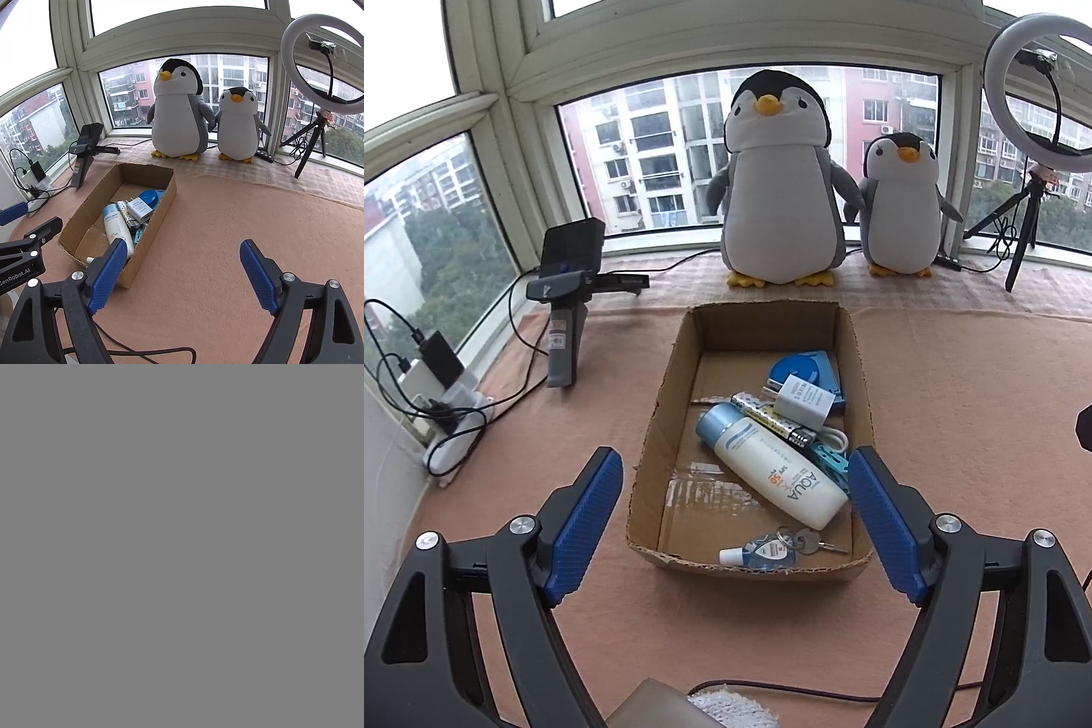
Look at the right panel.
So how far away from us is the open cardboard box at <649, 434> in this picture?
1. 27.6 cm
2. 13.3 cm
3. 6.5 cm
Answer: 1.
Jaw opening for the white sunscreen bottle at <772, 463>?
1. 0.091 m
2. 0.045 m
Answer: 2.
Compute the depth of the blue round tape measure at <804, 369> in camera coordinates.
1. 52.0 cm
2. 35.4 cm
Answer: 2.
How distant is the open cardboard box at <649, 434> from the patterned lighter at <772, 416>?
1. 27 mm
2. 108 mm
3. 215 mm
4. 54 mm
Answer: 2.
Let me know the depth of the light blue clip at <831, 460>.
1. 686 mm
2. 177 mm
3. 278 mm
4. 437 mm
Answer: 3.
